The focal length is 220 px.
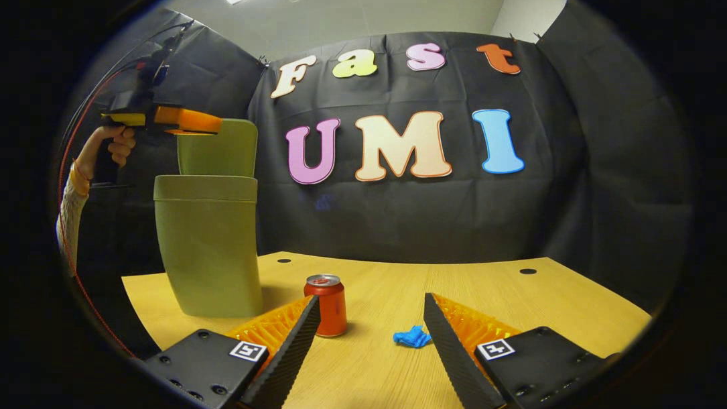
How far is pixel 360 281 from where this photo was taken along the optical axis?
57.3 cm

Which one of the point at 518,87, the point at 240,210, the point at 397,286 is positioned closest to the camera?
the point at 240,210

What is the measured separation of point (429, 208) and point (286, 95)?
41.15 inches

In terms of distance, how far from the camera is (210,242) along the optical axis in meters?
0.279

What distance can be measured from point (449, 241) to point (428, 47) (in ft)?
3.501

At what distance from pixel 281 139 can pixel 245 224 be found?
82.2 cm

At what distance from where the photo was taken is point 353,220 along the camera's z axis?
849 mm

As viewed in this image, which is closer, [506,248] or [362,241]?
[506,248]

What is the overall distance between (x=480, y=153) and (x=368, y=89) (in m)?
0.591

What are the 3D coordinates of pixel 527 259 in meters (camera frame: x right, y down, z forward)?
(0.615, 0.239, 0.596)

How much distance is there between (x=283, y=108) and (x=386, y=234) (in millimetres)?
943

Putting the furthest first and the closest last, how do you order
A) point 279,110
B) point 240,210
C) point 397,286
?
point 279,110
point 397,286
point 240,210

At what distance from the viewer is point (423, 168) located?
746mm

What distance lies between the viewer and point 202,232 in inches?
10.61

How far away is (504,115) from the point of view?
629 mm

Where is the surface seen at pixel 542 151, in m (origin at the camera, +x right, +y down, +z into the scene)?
(0.684, -0.232, 0.570)

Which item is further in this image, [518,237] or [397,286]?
[518,237]

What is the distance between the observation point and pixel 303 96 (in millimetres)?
975

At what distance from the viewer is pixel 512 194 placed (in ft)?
2.044

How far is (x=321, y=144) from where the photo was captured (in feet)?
2.991

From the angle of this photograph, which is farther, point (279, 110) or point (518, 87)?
point (279, 110)

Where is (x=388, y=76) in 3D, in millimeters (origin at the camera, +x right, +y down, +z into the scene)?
(108, -678, 819)

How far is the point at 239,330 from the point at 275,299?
402 millimetres
